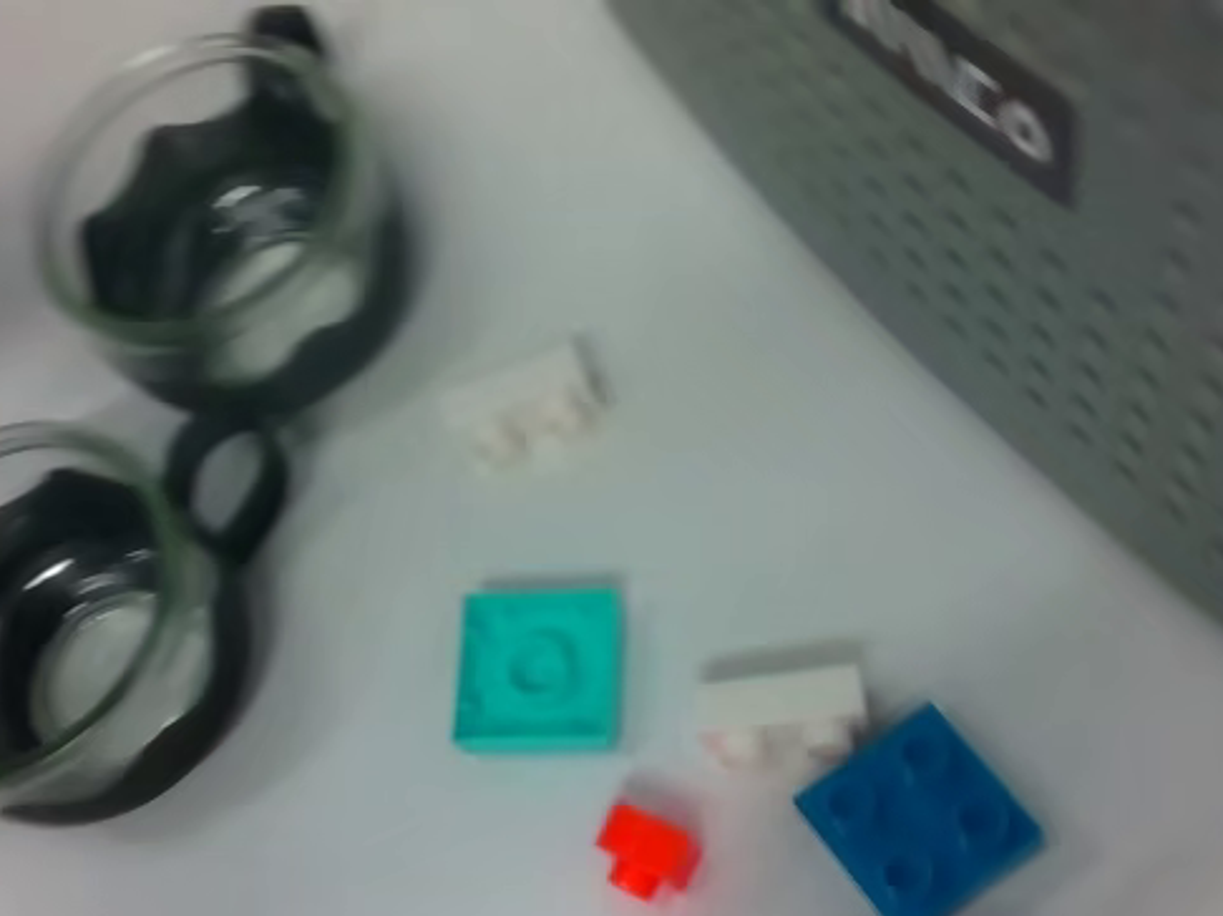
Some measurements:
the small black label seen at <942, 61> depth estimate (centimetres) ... 20.6
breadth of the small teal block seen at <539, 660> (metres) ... 0.033
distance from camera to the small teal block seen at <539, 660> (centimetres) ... 31.0
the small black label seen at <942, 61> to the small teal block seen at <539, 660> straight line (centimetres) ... 14.4
